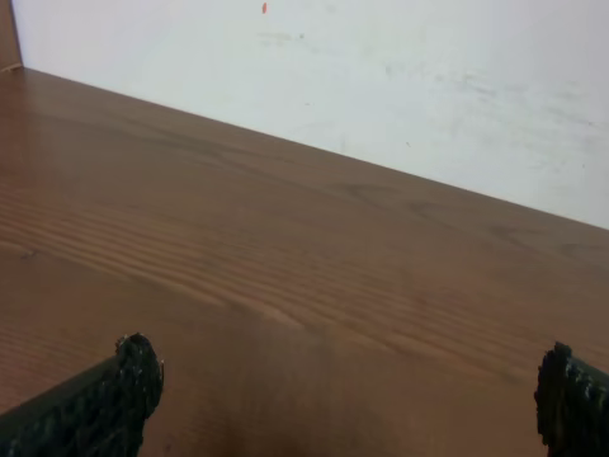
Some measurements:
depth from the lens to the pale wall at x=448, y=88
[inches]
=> 21.1
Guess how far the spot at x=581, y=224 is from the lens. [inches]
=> 22.7
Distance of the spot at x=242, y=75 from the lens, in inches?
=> 23.5
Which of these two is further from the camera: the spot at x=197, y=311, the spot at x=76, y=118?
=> spot at x=76, y=118
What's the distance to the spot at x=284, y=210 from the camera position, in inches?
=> 18.4
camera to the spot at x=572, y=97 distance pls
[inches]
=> 19.8
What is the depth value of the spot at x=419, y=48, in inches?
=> 20.5
